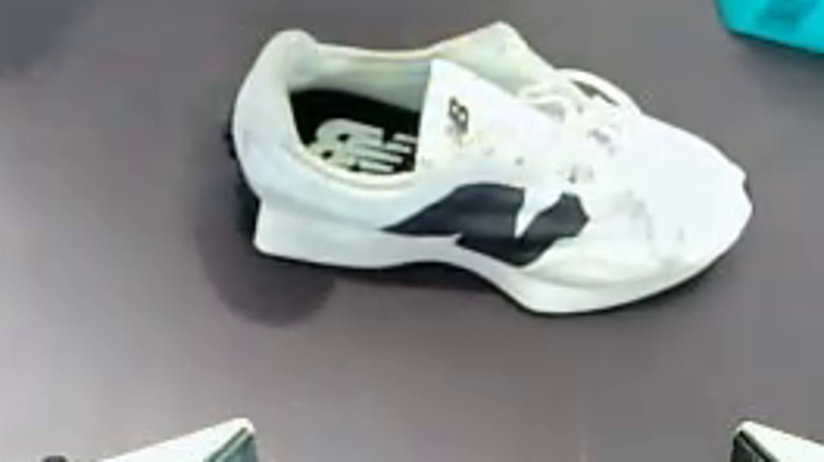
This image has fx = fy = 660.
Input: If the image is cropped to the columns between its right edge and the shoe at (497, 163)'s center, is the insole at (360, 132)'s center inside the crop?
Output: No.
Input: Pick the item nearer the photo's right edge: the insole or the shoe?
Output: The shoe.
